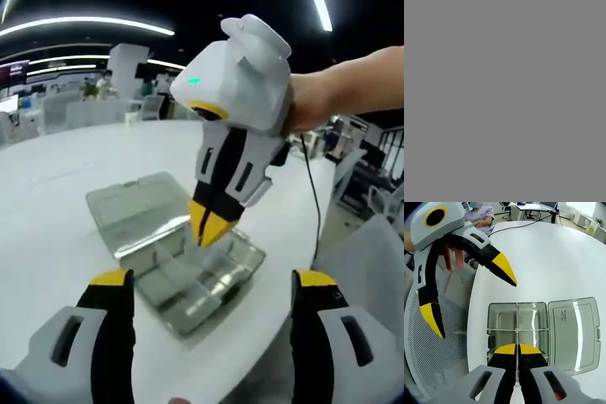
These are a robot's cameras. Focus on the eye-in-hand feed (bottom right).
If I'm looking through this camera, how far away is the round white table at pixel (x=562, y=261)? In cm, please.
24.6 centimetres

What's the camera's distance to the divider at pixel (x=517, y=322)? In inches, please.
7.9 inches

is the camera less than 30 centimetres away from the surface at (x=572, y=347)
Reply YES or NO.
YES

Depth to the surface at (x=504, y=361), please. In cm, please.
6.6 centimetres

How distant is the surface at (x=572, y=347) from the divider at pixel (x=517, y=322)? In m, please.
0.138 metres

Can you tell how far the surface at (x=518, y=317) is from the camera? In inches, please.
8.1 inches

